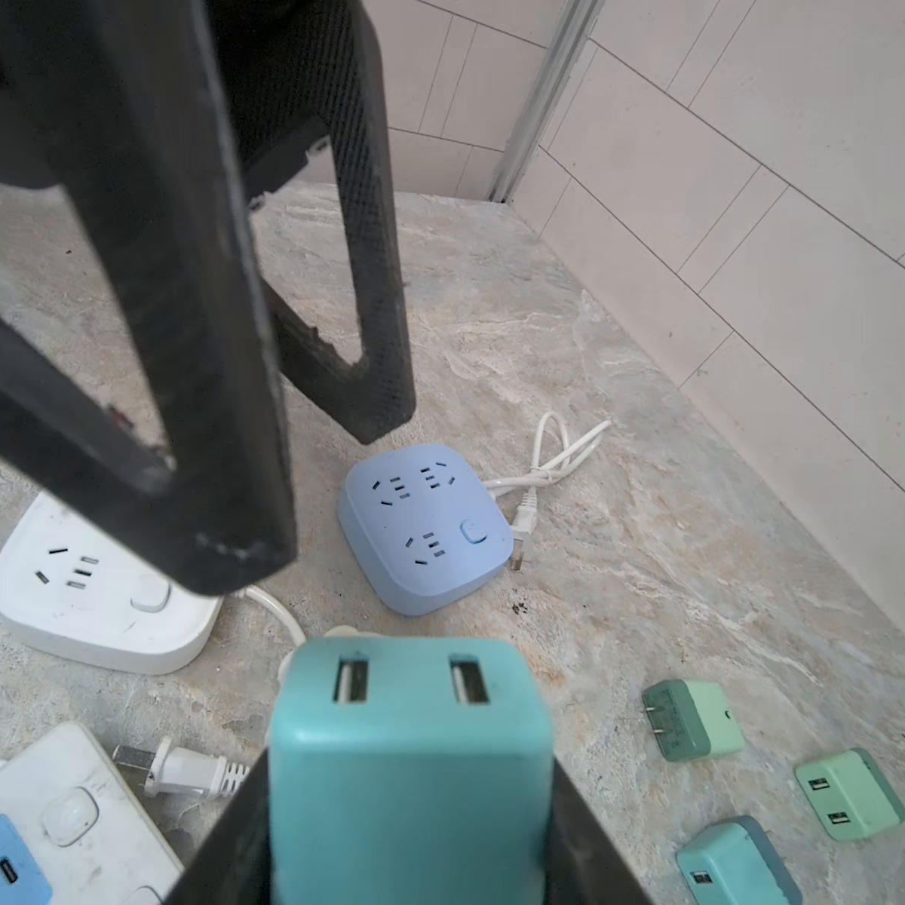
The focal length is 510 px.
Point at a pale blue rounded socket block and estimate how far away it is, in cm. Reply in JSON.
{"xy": [420, 532], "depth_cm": 31.2}
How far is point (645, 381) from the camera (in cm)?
58.6
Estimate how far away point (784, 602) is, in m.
0.44
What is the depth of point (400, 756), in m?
0.07
